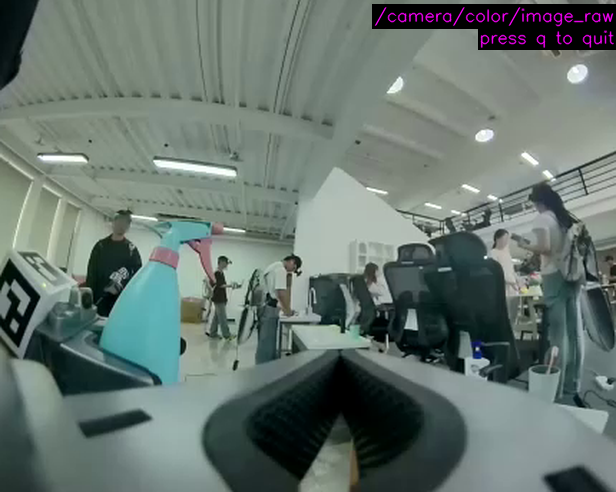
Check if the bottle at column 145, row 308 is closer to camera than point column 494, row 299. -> yes
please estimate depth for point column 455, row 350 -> 3.1 feet
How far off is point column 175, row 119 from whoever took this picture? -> 7.3 feet
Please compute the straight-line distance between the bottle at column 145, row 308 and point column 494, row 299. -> 3.7 feet
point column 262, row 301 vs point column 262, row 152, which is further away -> point column 262, row 152
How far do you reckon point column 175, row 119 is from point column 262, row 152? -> 3.9 feet
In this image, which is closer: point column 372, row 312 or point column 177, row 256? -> point column 177, row 256
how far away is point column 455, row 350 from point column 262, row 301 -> 6.5 feet
